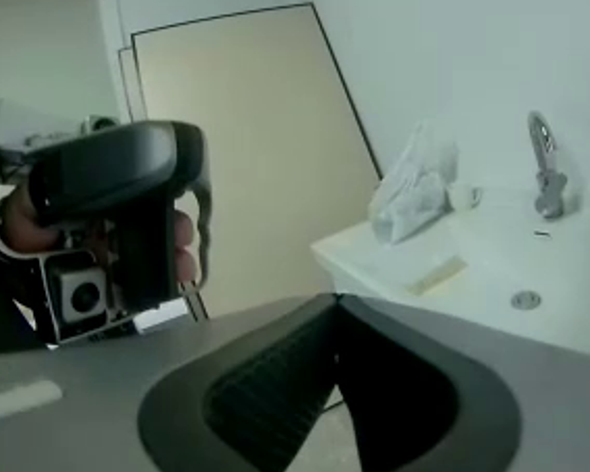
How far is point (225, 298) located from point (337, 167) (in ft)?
2.307

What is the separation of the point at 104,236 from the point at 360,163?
1.272 m

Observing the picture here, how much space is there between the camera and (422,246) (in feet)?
2.747

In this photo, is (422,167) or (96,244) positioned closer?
(96,244)

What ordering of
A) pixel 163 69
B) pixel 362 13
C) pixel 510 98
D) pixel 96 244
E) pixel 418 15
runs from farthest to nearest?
pixel 163 69 → pixel 362 13 → pixel 418 15 → pixel 510 98 → pixel 96 244

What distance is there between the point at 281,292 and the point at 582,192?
1.077 m

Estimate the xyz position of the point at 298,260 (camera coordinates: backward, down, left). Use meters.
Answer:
(-1.311, 0.101, -0.012)

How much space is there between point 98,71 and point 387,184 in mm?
1561

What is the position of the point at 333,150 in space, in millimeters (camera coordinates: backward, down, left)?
(-1314, -363, -162)

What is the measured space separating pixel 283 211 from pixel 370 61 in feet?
2.296

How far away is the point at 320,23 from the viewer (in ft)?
4.180

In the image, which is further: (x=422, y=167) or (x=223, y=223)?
(x=223, y=223)

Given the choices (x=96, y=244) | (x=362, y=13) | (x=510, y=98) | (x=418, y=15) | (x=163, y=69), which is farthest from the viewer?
(x=163, y=69)

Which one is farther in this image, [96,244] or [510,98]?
[510,98]

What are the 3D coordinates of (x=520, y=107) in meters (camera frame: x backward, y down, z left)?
(-0.596, -0.287, -0.548)

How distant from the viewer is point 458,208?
858 mm

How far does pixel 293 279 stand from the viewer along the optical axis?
4.303 feet

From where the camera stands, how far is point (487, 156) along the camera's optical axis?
2.511 ft

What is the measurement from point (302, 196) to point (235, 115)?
1.433ft

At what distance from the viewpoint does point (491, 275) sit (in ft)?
2.380

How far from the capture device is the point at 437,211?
34.03 inches

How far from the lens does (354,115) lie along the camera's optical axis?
1.324 m

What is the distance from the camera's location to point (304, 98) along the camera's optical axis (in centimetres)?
128.1
